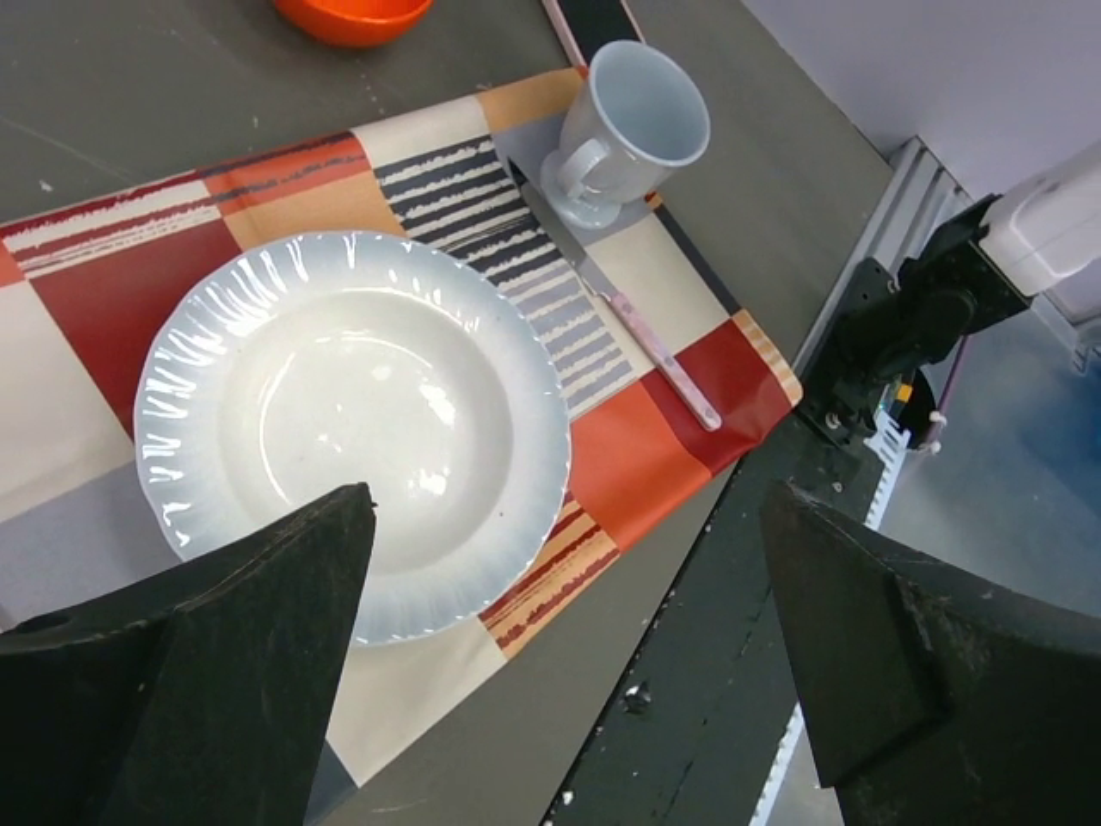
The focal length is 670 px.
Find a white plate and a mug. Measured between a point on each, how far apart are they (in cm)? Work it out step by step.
White plate: pixel (334, 360), depth ~ 35.6 cm
Mug: pixel (609, 141), depth ~ 38.5 cm
Difference in the image plane ~ 19.6 cm
Depth difference = 38.5 - 35.6 = 2.9 cm
Straight-line distance = sqrt(difference in the image plane**2 + depth difference**2) = sqrt(19.6**2 + 2.9**2) = 19.8 cm
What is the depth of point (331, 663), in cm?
12.5
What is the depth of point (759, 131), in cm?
60.1
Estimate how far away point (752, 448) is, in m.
0.48
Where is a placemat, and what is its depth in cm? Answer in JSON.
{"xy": [97, 271], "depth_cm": 32.1}
